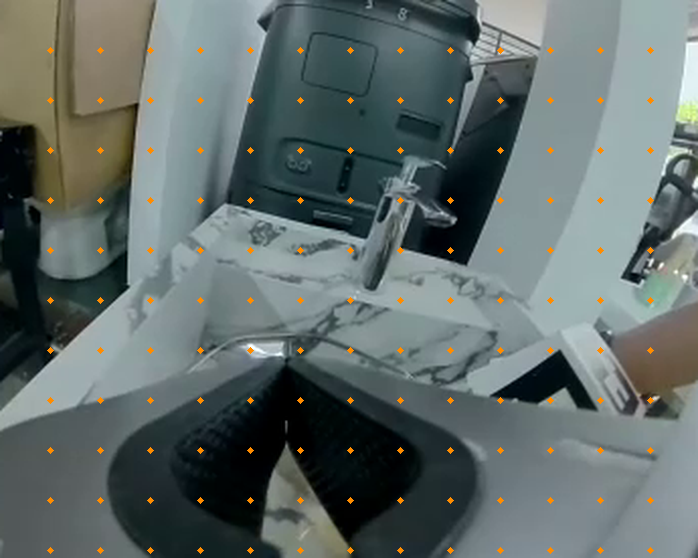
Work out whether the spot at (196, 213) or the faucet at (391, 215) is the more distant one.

spot at (196, 213)

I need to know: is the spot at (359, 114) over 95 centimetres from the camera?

no

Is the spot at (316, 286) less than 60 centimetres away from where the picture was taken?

yes

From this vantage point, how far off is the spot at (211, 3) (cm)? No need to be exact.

48

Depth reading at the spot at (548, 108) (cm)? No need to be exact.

52

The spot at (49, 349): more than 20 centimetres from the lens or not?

yes

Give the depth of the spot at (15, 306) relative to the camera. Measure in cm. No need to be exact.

53

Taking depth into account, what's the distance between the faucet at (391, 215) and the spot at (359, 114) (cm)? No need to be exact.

41

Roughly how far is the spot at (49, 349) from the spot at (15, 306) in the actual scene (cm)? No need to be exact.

15

